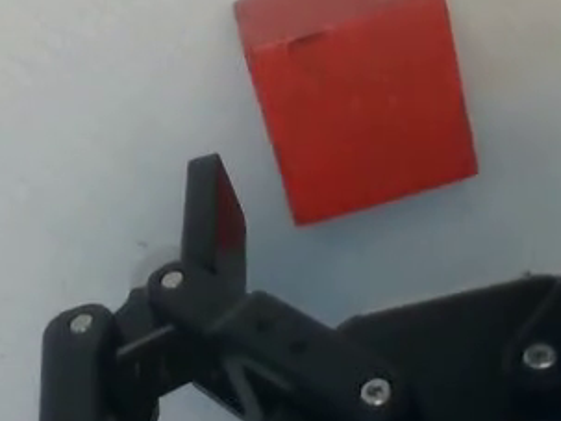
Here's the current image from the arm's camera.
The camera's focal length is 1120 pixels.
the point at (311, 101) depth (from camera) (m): 0.28
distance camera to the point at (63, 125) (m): 0.32
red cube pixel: (356, 82)
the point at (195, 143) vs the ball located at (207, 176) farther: Ball not visible.
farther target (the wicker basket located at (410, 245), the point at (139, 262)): No wicker basket in this image.
